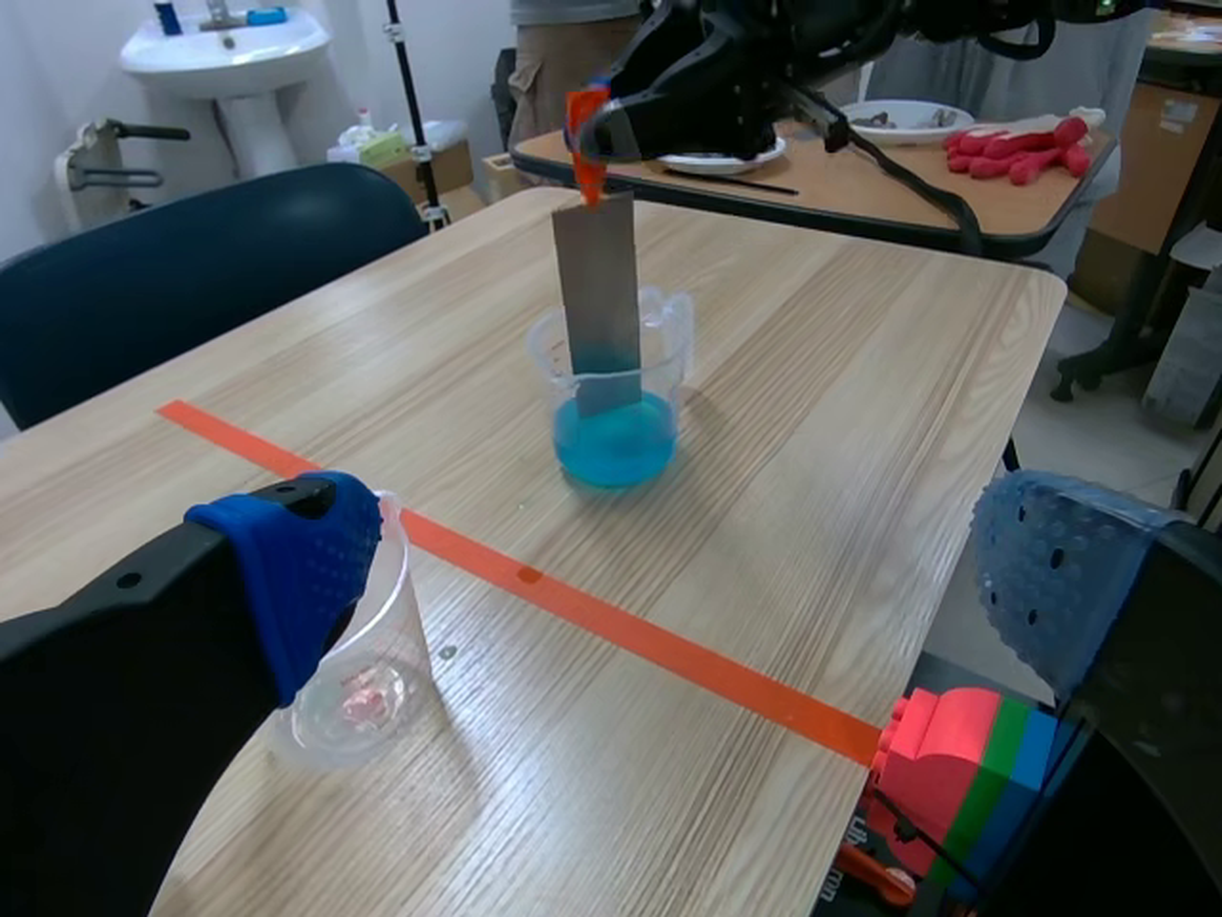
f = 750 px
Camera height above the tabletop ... 29 centimeters
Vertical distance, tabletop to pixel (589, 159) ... 19 centimeters
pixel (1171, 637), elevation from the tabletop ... 22 centimeters
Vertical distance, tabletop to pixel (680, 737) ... 0 centimeters
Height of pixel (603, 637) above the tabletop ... 0 centimeters
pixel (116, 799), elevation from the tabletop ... 22 centimeters
